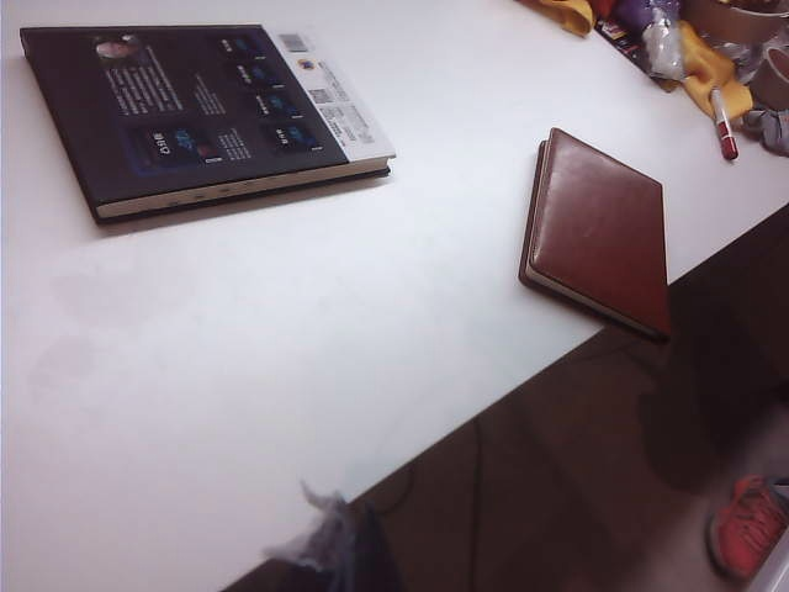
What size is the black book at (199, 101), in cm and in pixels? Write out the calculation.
True size ≈ 23.9 cm
Edge pixels: (57, 126), (341, 78)
Apparent size = sqrt((341 - 57)^2 + (126 - 78)^2) = 288 px
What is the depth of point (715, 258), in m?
0.643
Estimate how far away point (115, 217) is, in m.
0.386
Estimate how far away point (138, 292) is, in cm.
36.2
